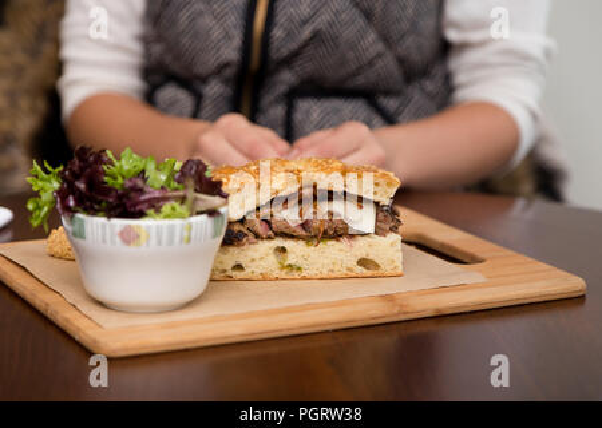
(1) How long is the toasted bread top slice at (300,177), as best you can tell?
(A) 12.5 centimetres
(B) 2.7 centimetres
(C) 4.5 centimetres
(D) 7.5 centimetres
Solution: (A) 12.5 centimetres
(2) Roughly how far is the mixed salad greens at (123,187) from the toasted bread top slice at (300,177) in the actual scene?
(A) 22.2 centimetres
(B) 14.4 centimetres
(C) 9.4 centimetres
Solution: (B) 14.4 centimetres
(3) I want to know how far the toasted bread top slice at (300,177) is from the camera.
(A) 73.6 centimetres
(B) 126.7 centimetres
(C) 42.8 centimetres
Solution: (A) 73.6 centimetres
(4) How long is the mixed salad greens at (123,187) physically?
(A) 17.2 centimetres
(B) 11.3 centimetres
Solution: (B) 11.3 centimetres
